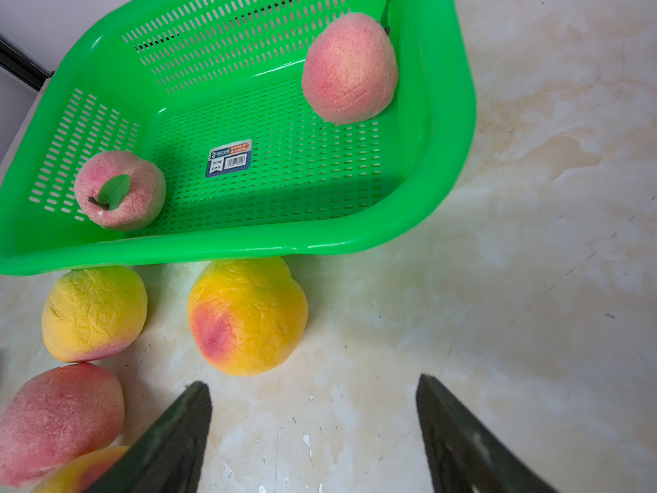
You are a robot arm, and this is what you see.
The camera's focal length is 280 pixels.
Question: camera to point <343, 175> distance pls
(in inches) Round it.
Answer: about 10 in

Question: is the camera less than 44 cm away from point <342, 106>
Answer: yes

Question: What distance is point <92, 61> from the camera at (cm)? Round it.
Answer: about 29 cm

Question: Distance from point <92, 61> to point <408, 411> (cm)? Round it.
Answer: about 45 cm

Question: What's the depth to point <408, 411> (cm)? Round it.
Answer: about 18 cm

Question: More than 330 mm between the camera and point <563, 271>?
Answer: no

